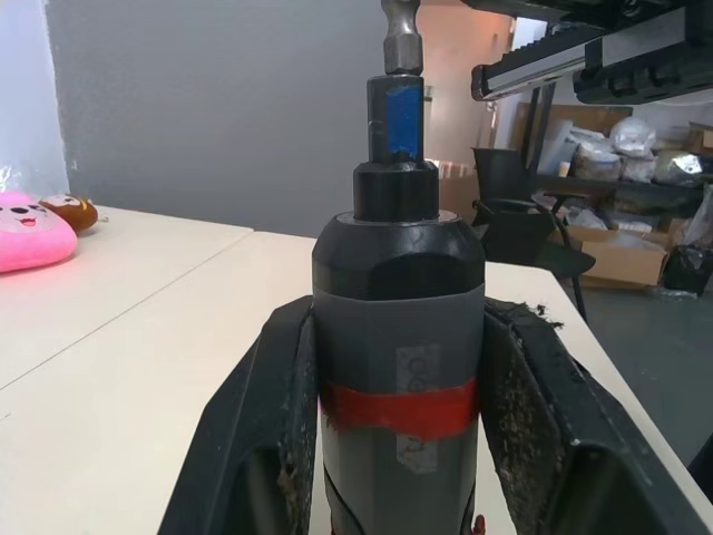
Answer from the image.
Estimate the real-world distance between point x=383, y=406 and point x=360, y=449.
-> 1.1 cm
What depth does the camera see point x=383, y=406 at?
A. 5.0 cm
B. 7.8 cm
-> B
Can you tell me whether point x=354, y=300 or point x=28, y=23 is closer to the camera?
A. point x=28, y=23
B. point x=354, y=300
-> B
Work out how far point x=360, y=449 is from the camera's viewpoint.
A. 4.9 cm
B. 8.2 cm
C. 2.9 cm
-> B
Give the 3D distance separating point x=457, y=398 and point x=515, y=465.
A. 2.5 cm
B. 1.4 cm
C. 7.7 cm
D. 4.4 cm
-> B
